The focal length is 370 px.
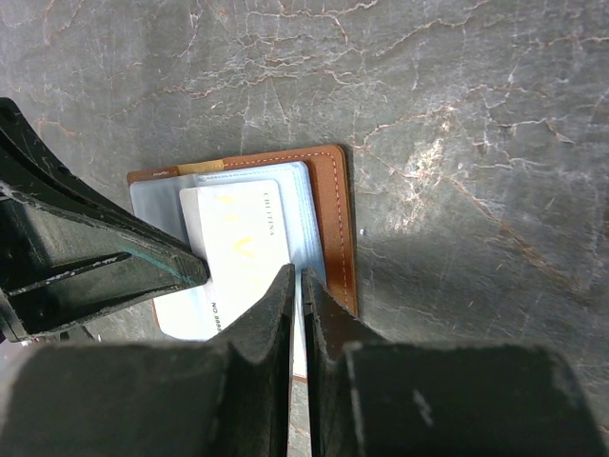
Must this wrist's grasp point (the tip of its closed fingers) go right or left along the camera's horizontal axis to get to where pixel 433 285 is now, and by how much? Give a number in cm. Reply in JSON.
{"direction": "right", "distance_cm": 4.7}

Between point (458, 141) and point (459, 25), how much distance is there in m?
0.033

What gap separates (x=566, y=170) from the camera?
9.8 centimetres

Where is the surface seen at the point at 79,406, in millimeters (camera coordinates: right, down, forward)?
(-18, 15, 30)

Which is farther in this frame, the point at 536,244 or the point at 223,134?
the point at 223,134

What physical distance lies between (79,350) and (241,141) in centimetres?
14.9

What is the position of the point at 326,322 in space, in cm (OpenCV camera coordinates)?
(0.6, 2.2, 8.9)

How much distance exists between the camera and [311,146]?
148 millimetres

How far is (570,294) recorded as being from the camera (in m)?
0.102

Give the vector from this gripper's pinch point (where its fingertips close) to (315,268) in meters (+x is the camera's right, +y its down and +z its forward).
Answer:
(0.007, -0.002, -0.001)

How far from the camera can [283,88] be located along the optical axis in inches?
5.99

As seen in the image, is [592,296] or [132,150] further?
[132,150]

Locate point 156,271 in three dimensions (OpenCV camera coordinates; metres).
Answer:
(-0.068, 0.019, 0.173)

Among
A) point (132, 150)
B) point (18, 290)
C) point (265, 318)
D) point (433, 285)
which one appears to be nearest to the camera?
point (265, 318)

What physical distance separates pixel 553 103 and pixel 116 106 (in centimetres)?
24.0

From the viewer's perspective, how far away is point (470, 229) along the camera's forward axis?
0.380 ft

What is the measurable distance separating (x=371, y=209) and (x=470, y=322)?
50 millimetres

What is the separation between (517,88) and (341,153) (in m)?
0.058

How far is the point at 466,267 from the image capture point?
0.119 meters

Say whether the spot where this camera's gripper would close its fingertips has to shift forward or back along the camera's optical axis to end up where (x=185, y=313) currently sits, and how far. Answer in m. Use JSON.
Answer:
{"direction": "forward", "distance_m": 0.059}

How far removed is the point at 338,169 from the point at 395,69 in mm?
39

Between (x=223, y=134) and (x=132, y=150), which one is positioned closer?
(x=223, y=134)

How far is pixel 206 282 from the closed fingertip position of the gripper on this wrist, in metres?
0.055

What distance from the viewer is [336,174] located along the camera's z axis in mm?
139

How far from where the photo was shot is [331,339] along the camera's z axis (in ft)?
0.253

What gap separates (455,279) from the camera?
0.122m

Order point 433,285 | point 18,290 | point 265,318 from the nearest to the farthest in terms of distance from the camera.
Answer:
point 265,318 < point 433,285 < point 18,290
